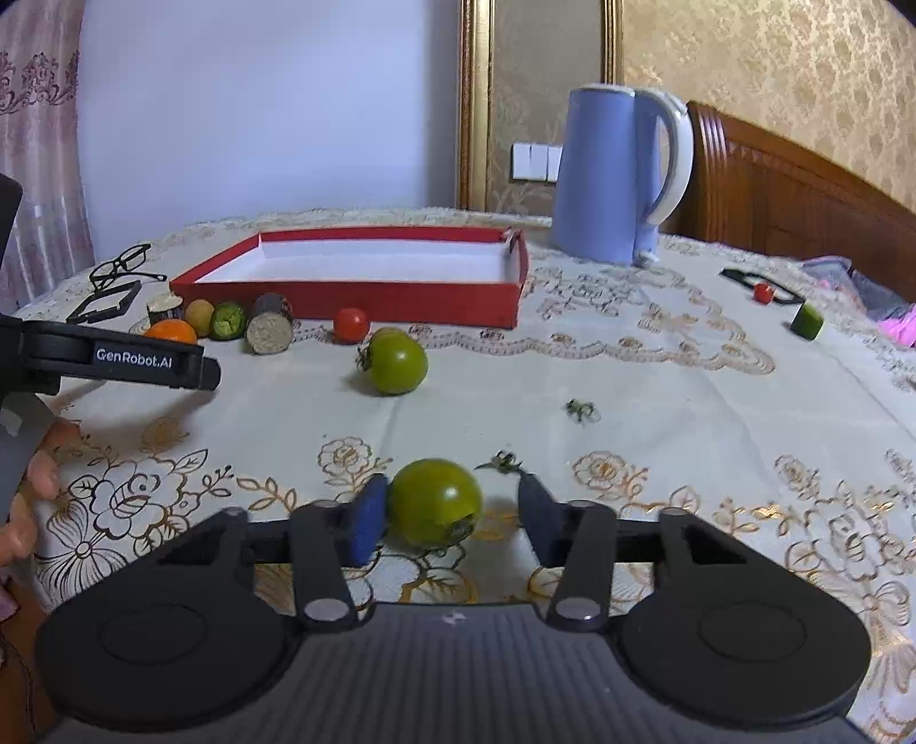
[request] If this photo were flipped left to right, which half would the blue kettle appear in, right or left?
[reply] left
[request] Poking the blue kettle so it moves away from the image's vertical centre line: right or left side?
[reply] left
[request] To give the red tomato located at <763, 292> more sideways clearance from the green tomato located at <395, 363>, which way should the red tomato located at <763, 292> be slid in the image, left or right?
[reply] right
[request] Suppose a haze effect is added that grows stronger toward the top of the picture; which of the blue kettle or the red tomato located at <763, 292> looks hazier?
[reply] the blue kettle
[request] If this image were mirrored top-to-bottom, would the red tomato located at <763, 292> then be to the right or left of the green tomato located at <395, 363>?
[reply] right
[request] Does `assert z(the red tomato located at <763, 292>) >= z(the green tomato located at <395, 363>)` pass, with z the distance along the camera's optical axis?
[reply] yes
